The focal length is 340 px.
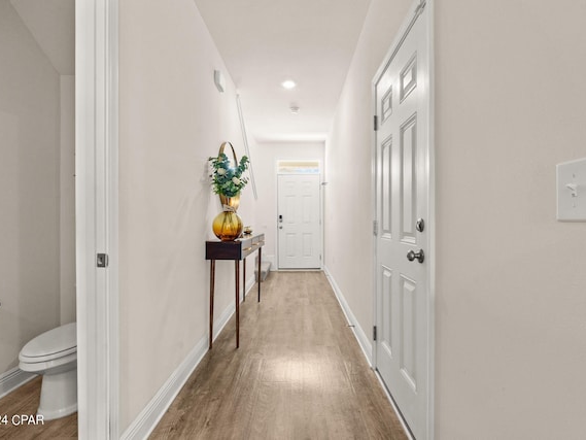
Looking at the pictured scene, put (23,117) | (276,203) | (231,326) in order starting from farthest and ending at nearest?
(276,203) → (231,326) → (23,117)

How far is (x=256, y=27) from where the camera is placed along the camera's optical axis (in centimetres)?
283

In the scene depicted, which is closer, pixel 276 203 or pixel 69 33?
pixel 69 33

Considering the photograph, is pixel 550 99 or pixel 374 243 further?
pixel 374 243

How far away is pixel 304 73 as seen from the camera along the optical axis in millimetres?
3713

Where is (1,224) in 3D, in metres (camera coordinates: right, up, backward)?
(-1.81, -0.03, -2.12)

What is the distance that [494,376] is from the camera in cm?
90

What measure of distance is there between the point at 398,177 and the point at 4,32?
2573mm

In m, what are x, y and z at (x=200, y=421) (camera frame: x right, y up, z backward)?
(-0.47, -1.02, -1.71)

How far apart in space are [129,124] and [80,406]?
3.96ft

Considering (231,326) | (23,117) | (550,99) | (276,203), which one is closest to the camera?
(550,99)

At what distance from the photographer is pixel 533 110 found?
0.75m

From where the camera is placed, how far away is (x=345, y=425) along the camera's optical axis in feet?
5.47

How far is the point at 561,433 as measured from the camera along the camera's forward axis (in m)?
0.68

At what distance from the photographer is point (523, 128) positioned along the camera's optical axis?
0.79 m

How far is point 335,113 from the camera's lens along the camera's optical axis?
4.92 m

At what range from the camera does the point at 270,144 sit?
274 inches

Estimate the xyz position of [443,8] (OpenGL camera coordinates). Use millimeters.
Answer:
(547, 767, -1211)

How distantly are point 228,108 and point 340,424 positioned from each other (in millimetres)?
3167

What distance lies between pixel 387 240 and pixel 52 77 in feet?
8.62

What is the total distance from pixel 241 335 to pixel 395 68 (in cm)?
242

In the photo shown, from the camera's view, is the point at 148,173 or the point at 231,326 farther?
the point at 231,326

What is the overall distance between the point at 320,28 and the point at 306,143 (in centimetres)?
411
